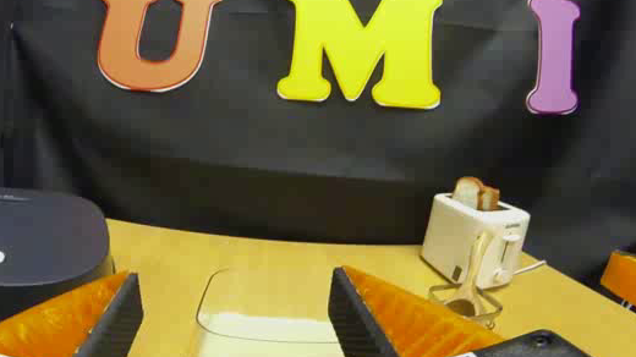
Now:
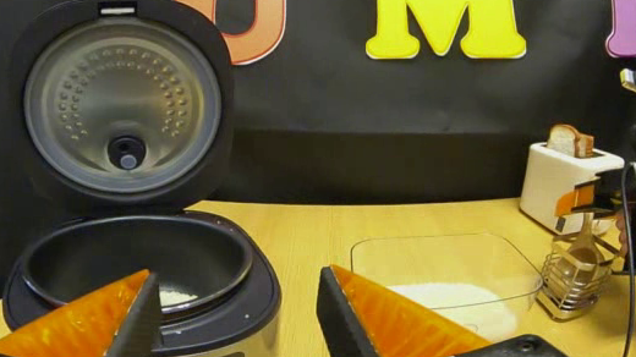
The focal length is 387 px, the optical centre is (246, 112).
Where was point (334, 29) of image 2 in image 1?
[249, 66]
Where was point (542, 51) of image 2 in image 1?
[456, 104]
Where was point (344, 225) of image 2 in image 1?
[240, 256]
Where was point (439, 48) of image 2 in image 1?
[350, 93]
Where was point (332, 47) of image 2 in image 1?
[245, 83]
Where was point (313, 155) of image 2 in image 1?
[213, 187]
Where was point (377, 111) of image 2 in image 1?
[279, 149]
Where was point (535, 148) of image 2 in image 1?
[439, 198]
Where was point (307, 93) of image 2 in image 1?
[213, 125]
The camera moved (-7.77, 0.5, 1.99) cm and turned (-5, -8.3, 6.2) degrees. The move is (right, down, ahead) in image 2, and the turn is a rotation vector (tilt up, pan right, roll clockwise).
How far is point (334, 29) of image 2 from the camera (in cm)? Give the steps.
Same point in image 1: (249, 66)
Lens distortion: too large to triangulate
Depth by eye: about 76.7 cm
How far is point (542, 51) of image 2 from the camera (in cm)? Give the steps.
Same point in image 1: (456, 104)
Lens distortion: too large to triangulate
Depth by eye: about 59.5 cm
